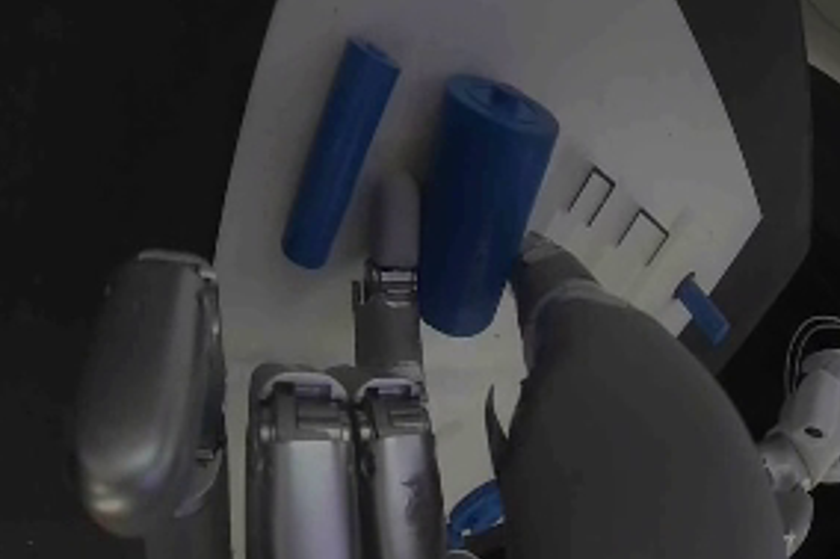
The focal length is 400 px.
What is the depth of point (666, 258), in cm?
22.8
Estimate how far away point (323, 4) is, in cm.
8.1
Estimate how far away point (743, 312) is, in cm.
45.6
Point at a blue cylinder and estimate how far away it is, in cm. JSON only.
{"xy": [495, 149], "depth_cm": 9.6}
